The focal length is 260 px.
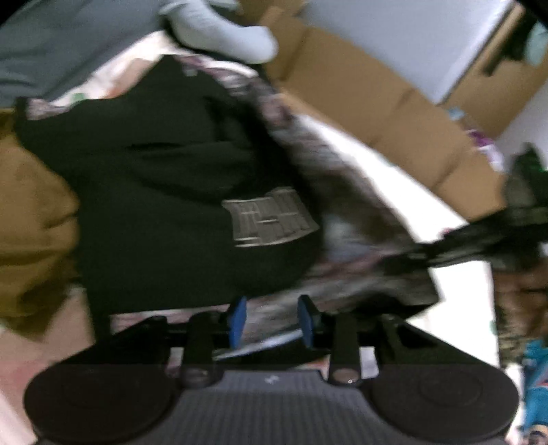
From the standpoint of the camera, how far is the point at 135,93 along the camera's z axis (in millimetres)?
296

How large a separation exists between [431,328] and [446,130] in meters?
0.47

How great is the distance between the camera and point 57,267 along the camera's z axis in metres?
0.18

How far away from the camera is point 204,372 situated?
0.06 metres

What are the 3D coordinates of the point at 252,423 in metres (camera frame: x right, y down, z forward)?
(-0.004, 0.037, 0.040)

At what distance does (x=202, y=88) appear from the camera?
331mm

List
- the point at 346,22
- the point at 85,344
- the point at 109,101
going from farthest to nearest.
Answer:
the point at 346,22, the point at 109,101, the point at 85,344

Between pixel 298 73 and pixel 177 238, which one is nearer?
pixel 177 238

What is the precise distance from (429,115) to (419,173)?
16.6 centimetres

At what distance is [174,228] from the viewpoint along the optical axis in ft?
0.78

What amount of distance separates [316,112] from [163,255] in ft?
1.93

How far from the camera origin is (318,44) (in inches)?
20.00

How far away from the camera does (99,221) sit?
0.21m

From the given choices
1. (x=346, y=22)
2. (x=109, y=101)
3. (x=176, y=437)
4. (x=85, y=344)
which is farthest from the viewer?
(x=346, y=22)

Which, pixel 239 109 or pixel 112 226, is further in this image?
pixel 239 109

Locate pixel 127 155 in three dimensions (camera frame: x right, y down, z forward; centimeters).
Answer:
(-16.3, -8.8, 24.1)

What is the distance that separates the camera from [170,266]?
8.92 inches

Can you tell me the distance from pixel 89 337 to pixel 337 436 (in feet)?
0.80

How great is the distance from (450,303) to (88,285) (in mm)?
573

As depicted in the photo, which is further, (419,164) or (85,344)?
(419,164)

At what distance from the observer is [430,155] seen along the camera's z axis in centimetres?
54.9

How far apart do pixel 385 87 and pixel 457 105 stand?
1.320ft

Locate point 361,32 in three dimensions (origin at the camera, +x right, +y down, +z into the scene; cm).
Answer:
(22.1, -51.6, 46.6)
